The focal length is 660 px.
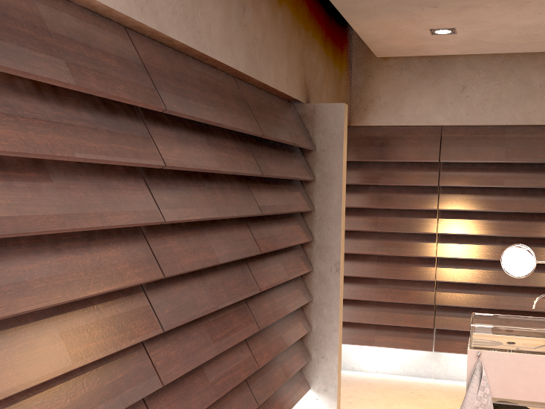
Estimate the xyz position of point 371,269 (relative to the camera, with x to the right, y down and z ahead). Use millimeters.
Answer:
(811, 529, 5339)

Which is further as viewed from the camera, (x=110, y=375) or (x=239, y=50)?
(x=239, y=50)

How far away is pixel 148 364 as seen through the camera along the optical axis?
2.26m

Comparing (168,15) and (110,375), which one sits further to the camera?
(168,15)

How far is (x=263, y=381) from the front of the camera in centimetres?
339

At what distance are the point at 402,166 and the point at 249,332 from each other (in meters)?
2.65

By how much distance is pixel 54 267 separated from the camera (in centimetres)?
179

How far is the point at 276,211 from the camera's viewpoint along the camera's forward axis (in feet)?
11.2

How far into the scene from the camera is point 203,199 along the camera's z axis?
8.71 ft

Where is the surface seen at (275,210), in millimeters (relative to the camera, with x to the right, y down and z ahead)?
(18, 31, 3406)

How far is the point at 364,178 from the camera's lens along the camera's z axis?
17.5ft

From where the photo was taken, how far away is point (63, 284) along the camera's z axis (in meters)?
1.78

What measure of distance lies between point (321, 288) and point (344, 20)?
221 centimetres

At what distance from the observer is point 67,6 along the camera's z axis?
1.99 m

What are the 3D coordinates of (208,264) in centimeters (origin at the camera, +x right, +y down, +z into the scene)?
(-25, 24, 261)

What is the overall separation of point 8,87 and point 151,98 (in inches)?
22.5

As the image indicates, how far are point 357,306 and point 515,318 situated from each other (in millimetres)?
2081

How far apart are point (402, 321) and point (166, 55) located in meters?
3.42

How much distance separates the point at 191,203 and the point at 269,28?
1.33m

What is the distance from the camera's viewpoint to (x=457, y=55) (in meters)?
5.14

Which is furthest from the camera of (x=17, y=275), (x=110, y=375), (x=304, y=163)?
(x=304, y=163)

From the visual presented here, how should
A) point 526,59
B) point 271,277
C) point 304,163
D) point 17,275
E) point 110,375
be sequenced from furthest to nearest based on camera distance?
point 526,59 > point 304,163 > point 271,277 > point 110,375 > point 17,275

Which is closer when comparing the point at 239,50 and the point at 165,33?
the point at 165,33
